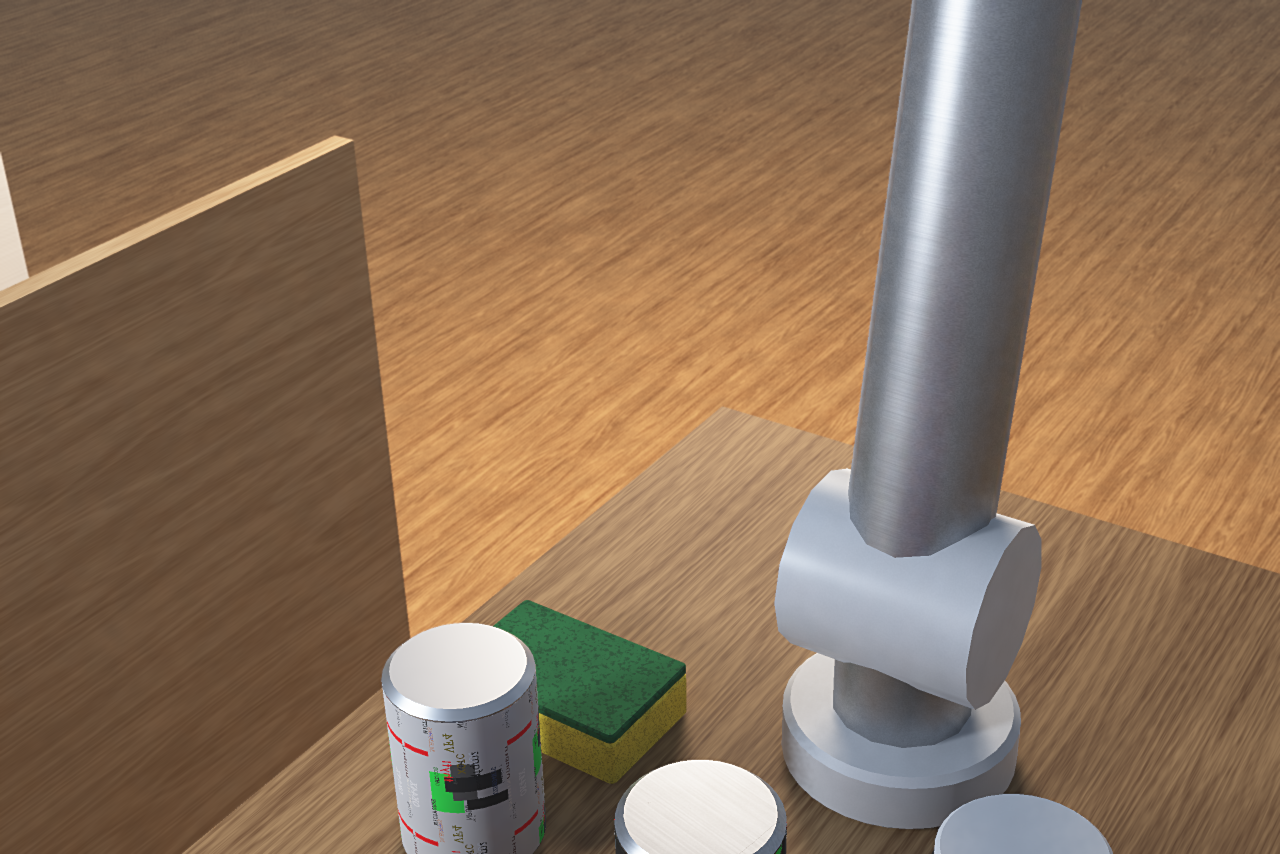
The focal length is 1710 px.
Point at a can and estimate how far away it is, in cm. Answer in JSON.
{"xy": [465, 742], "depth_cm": 80.2}
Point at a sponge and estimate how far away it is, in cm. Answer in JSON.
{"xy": [597, 691], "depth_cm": 92.3}
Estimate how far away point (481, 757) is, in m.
0.809
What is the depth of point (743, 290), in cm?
322.3
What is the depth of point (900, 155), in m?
0.778
